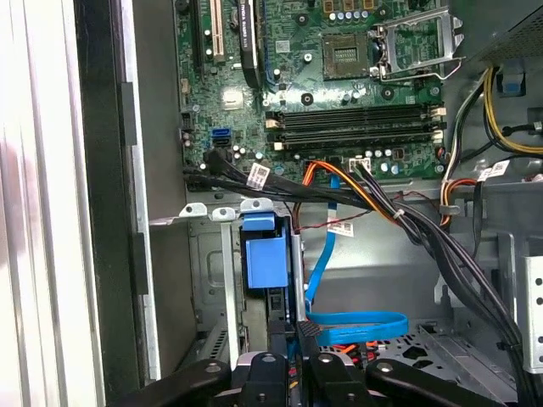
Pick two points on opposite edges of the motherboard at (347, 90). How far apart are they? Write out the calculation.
Physical size ~ 24.3 cm
Opposite edges: (180, 90), (440, 90)
Size in the image = 440 - 180 = 260 px
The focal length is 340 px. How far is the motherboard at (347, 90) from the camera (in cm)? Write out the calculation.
Depth = focal length * physical size / size in the image = 340 * 24.3 / 260 = 31.8 cm
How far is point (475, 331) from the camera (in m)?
0.28
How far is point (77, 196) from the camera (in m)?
0.35
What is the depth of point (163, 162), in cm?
25.0
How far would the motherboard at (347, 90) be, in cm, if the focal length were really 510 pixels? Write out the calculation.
Depth = focal length * physical size / size in the image = 510 * 24.3 / 260 = 47.7 cm
